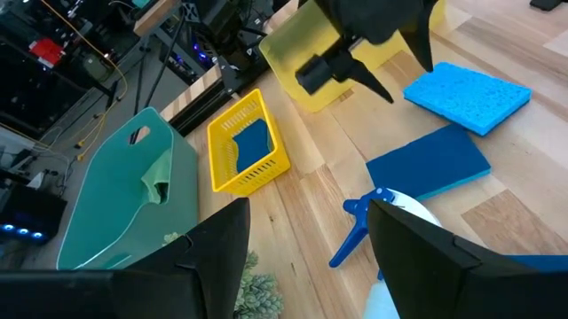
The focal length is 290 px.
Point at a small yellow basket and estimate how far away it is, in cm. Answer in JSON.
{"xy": [232, 182], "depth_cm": 39.5}
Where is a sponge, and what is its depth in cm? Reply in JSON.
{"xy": [470, 97], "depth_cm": 30.0}
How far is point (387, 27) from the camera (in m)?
0.226
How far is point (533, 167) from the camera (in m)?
0.255
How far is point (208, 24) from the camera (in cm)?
48.6
